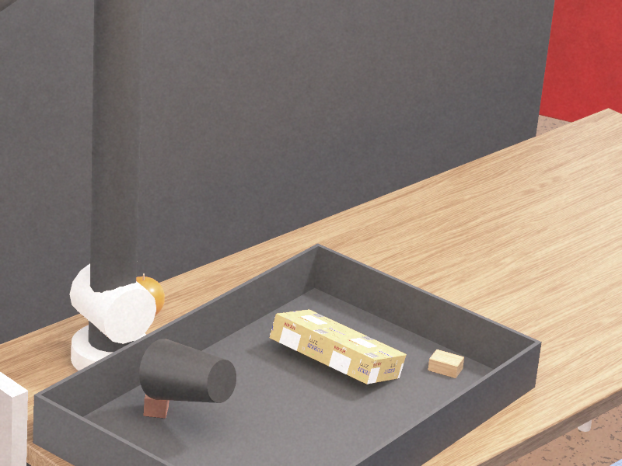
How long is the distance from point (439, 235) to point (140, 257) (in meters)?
0.477

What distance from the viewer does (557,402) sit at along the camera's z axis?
3.084 m

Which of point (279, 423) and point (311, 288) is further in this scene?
point (311, 288)

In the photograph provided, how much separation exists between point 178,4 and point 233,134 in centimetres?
29.0

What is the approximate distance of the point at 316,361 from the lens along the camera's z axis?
3.126 m

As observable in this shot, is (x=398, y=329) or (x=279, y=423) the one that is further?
(x=398, y=329)

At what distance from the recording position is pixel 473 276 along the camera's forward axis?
11.130 feet

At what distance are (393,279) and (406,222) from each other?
0.338m

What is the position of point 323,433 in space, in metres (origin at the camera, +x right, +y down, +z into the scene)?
(0.016, 0.271, 2.962)

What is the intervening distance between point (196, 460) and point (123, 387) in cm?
18.5

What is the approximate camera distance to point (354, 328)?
3.218 metres

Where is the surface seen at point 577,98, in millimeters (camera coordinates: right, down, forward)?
(585, -297, 4835)

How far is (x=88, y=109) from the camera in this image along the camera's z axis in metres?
3.282

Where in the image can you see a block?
(445,363)

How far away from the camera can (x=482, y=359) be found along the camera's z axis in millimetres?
3153

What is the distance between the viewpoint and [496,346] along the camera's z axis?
3.128m

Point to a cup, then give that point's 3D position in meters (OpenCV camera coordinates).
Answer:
[185, 373], at (-0.164, 0.184, 2.871)

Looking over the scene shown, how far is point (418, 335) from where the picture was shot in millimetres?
3212
